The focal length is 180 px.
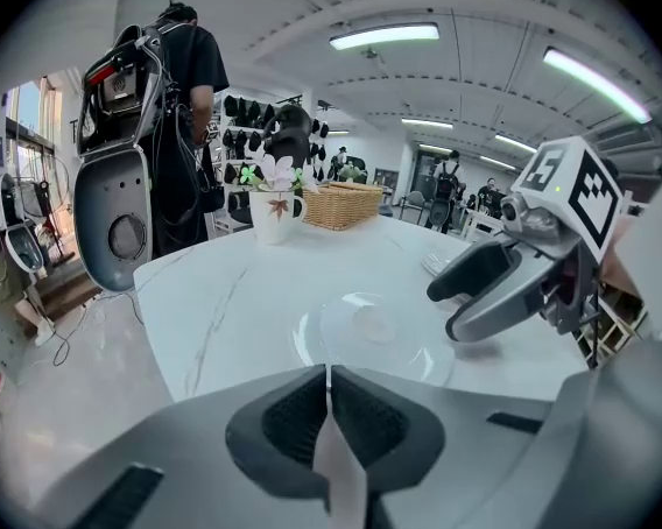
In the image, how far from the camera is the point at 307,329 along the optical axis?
150 millimetres

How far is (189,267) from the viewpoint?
0.219 m

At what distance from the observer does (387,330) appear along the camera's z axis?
0.506ft

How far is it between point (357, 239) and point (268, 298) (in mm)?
250

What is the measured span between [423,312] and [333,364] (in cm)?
11.5

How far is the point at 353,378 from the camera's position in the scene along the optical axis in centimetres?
8.7

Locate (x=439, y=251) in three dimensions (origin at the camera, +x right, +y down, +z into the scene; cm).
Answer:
(26.2, -3.5, 38.7)

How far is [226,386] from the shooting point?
9.5 cm

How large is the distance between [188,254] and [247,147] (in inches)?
102.81

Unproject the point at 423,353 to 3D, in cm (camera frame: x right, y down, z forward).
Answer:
(8.0, 7.5, 12.9)

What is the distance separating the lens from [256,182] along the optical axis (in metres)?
0.244

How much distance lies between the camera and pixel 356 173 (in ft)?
4.883

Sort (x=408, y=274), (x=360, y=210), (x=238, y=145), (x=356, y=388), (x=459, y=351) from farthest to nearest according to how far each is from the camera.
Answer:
(x=238, y=145), (x=360, y=210), (x=408, y=274), (x=459, y=351), (x=356, y=388)

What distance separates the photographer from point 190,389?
8.6cm

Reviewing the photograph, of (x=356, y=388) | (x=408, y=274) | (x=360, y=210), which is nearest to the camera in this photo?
(x=356, y=388)

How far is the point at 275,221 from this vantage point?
28.8cm

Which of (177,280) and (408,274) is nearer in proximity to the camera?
(177,280)

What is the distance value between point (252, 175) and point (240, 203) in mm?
2331

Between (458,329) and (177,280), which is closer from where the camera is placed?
(458,329)

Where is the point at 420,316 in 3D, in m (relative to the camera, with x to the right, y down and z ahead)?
(0.095, 0.054, 0.170)

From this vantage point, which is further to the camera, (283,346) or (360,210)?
(360,210)

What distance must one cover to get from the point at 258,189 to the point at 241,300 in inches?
6.93

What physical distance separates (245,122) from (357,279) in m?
2.802
